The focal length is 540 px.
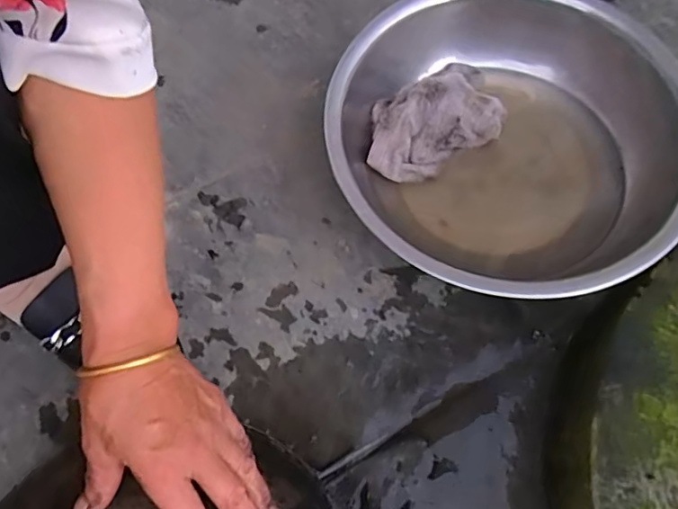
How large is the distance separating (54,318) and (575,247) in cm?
45.6

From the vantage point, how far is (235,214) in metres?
0.54

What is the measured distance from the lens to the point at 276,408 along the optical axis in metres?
0.46

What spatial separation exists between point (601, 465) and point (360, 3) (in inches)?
21.64

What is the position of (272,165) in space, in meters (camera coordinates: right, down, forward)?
(-0.069, -0.092, 0.553)

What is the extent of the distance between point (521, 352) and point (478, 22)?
0.33 m

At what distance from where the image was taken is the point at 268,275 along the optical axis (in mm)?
512

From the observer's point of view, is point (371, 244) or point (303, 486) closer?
point (303, 486)

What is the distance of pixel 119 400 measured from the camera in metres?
0.31

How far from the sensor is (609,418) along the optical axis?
1.198ft

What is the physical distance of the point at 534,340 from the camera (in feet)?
1.59

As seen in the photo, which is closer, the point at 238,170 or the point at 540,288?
the point at 540,288

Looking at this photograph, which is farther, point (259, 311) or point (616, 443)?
point (259, 311)

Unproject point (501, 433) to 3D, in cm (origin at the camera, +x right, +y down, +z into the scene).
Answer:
(13.6, 15.0, 45.3)

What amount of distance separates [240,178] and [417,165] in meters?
0.18

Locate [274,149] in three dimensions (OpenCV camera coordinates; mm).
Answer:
(-66, -108, 557)

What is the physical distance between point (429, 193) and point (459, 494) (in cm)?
27.0

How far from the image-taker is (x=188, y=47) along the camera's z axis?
2.058 feet

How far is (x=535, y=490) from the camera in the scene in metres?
0.43

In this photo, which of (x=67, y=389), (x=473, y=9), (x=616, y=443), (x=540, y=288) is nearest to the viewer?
(x=616, y=443)

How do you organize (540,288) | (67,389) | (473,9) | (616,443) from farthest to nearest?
(473,9) > (67,389) > (540,288) > (616,443)

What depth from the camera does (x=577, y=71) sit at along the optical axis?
0.54 m

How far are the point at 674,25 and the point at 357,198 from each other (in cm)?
44.7
